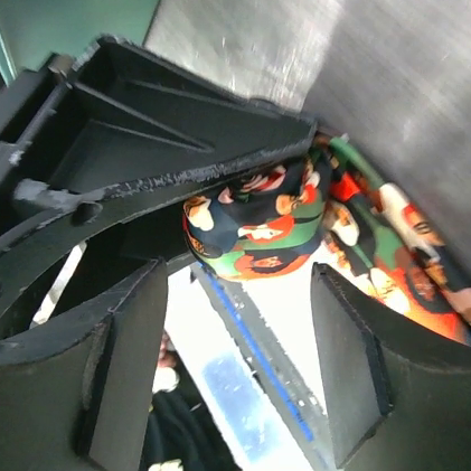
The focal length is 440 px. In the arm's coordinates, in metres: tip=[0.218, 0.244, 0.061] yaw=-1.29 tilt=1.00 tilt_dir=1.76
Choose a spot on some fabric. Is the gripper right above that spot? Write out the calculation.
Fabric: pixel (256, 228)
Where the gripper would land: (271, 252)
Gap right in the picture ~ -0.004 m
Gap up in the picture ~ 0.013 m
Picture right, in the arm's axes = (cos(yaw), sin(yaw)) = (cos(-1.29), sin(-1.29)) = (0.277, -0.961)
Picture up, in the arm's axes = (-sin(yaw), cos(yaw)) = (0.961, 0.277)
Move = gap right * picture right + gap up * picture up = -0.004 * (0.277, -0.961) + 0.013 * (0.961, 0.277) = (0.011, 0.007) m
Goal = tip + move = (0.218, 0.244) + (0.011, 0.007) = (0.229, 0.251) m
Length of the move = sqrt(0.011**2 + 0.007**2) = 0.013 m
Lined up (within 0.02 m)? 0.013 < 0.02, so yes
